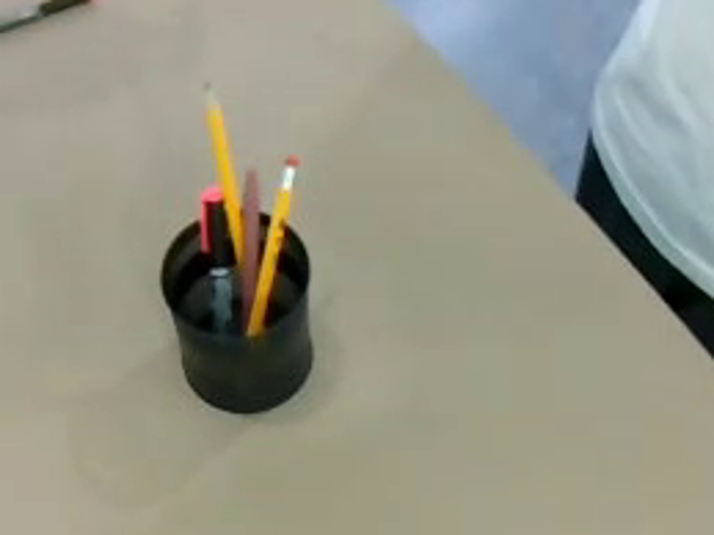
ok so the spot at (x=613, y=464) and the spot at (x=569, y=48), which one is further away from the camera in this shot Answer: the spot at (x=569, y=48)
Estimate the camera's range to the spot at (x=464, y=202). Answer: 68.8 cm
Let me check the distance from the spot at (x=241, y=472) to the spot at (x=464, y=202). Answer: 24.4 cm
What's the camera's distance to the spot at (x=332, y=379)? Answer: 61.4 cm
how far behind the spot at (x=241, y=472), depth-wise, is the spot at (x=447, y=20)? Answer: 153.4 cm
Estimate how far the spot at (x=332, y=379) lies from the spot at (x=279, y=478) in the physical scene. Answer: 7.2 cm
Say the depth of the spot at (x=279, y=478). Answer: 57.9 cm
